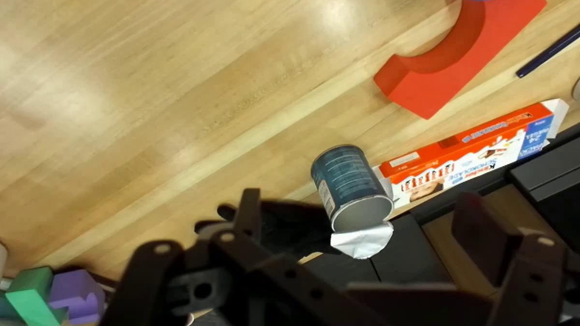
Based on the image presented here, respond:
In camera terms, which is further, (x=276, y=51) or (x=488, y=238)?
(x=276, y=51)

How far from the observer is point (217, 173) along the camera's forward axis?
0.428m

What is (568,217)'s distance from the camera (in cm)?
225.4

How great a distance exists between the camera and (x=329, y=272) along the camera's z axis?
2594 mm

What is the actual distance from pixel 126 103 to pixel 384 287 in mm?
310

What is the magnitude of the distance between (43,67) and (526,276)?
34.7 centimetres

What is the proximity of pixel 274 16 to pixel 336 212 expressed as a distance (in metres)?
0.212

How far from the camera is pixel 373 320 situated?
72 mm

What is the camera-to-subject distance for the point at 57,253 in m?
0.462

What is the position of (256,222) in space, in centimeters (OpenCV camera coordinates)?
(-1.2, 2.1, 12.8)

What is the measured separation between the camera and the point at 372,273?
2469 mm

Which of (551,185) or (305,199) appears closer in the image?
(305,199)

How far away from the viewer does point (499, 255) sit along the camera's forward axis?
0.413ft

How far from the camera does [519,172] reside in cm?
244.8

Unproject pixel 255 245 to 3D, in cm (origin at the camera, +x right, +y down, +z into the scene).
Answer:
(-1.1, 2.6, 11.0)

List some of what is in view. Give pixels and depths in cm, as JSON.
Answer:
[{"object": "peeled foil lid", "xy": [364, 239], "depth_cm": 42.4}, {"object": "red arch block", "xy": [434, 81], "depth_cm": 35.2}, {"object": "blue-grey can", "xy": [346, 178], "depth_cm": 40.4}, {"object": "orange-and-white chocolate box", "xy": [472, 154], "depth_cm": 48.0}]

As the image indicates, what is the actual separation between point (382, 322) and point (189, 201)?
1.337 ft

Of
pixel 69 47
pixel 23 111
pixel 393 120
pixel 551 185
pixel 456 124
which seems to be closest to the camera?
pixel 69 47
